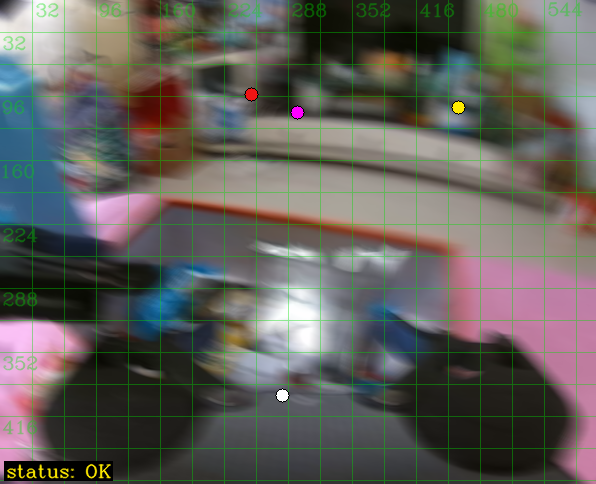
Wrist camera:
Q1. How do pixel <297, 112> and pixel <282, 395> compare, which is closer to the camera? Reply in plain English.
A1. Pixel <282, 395> is in front.

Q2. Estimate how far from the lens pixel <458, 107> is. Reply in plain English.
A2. Maybe 105.7 cm.

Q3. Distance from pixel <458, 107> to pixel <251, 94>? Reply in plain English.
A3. Just about 111.2 cm.

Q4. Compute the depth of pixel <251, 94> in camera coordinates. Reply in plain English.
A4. Approximately 139.7 cm.

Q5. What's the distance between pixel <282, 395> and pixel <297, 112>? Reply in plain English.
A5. It comes to 146.0 cm.

